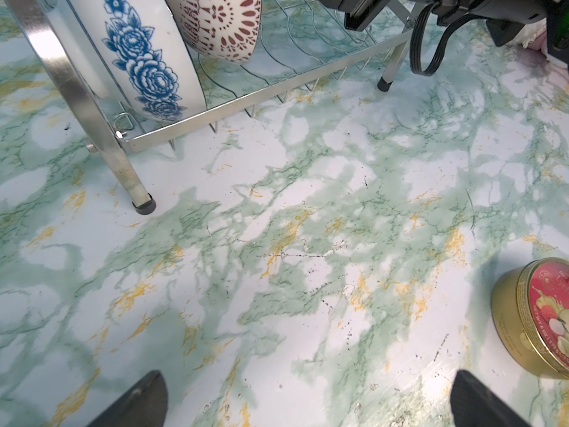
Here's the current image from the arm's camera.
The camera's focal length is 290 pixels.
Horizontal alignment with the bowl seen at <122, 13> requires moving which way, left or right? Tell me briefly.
Confirmed: left.

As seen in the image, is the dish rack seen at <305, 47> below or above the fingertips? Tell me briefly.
In the image, the dish rack seen at <305, 47> is above the fingertips.

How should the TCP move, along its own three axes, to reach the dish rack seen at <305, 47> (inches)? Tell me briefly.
It's 0.1 in right, 4.1 in up and 14.7 in forward.

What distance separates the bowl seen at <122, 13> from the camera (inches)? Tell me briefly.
Depth: 5.9 in.

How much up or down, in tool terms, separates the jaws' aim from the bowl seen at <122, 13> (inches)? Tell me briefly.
Moving 4.3 in up aligns it.

